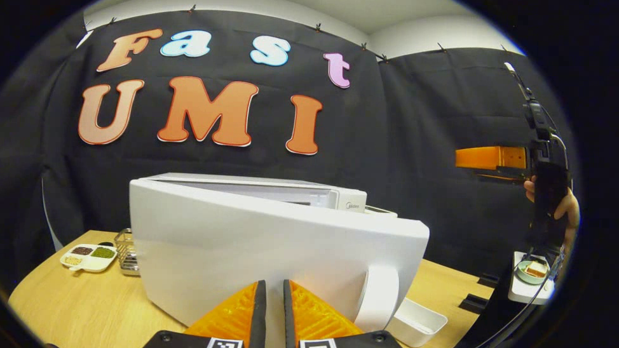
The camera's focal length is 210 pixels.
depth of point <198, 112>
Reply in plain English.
Roughly 66.2 cm from the viewpoint.
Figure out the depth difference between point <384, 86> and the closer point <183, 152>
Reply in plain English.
My estimate is 47.6 cm.
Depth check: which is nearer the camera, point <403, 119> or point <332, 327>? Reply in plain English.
Point <332, 327> is closer to the camera.
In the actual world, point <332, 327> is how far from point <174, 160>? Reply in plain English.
Estimated: 76.7 cm.
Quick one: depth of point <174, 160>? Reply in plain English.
It's about 63.0 cm away.
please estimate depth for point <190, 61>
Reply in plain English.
Approximately 62.7 cm.
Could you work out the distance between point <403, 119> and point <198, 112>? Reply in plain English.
99.6 cm or so.
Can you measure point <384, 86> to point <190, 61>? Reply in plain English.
107.2 cm
